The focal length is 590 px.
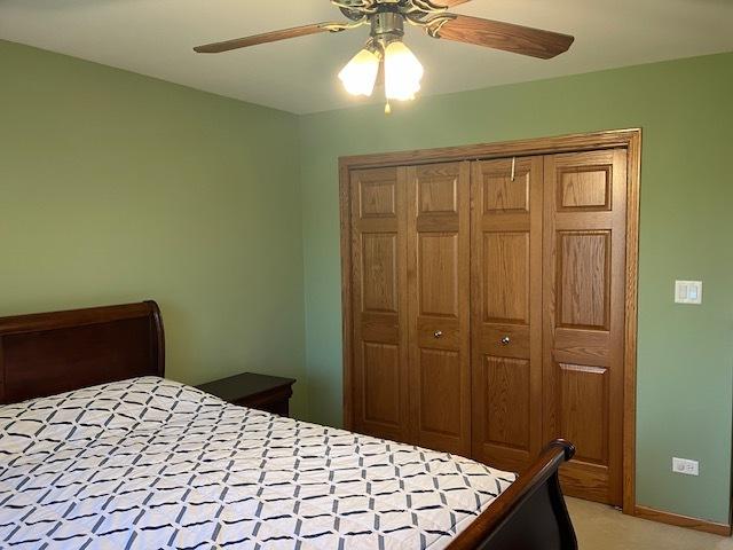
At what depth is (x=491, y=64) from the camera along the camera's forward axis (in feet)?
9.58

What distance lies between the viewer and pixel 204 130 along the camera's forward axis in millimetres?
3418

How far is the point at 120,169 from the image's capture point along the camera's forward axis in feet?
9.75

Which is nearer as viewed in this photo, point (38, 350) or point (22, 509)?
point (22, 509)

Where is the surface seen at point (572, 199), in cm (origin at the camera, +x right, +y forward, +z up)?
(111, 321, 41)

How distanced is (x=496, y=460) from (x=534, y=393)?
0.50m

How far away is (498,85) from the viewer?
334cm

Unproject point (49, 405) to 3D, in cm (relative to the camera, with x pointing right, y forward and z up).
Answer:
(-128, 240, -52)

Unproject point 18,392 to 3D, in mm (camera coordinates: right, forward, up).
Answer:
(-1456, 2486, -492)

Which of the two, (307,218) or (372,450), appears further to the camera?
(307,218)

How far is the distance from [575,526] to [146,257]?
2603mm

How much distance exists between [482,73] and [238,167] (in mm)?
1547

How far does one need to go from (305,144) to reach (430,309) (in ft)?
4.73

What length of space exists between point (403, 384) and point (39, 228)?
7.49 ft

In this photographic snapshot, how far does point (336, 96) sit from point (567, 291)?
5.78 feet

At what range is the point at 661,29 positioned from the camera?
243 cm

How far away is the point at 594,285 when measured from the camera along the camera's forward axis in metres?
3.19

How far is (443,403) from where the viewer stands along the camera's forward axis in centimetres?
372

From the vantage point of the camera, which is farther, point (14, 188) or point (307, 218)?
point (307, 218)

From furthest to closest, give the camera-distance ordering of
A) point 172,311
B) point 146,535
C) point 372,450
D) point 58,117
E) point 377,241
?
point 377,241 → point 172,311 → point 58,117 → point 372,450 → point 146,535

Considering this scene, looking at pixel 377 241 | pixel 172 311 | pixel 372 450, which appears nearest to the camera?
pixel 372 450

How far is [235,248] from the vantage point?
365cm

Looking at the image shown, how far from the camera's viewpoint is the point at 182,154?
3291mm
